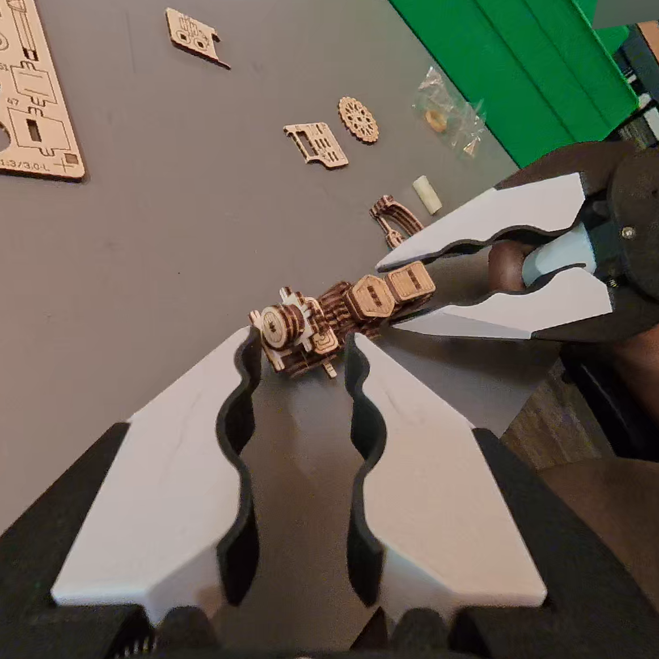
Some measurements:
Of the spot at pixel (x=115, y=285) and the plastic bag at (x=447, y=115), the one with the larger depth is the plastic bag at (x=447, y=115).
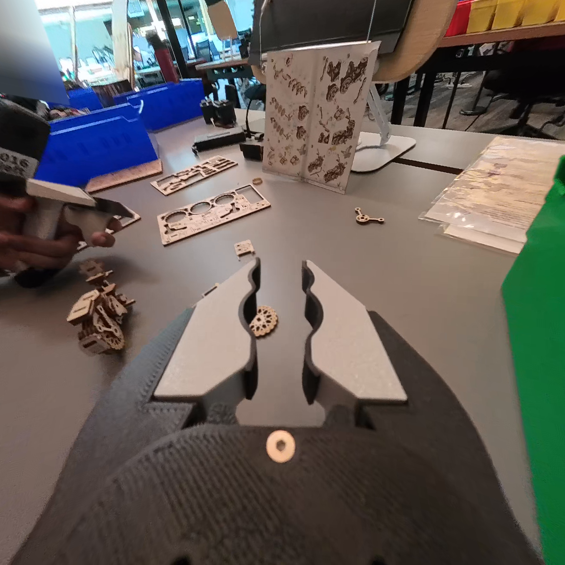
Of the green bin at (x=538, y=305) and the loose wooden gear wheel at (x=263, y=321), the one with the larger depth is the loose wooden gear wheel.
